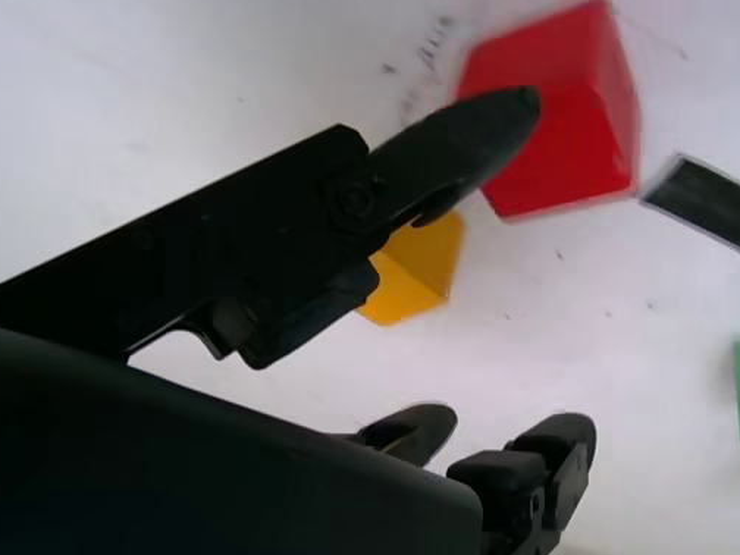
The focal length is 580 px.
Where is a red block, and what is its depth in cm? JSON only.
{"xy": [579, 156], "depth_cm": 17.6}
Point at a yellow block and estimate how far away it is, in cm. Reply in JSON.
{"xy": [416, 263], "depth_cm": 25.1}
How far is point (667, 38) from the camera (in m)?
0.19
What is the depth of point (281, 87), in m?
0.24
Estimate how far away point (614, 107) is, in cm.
17.1
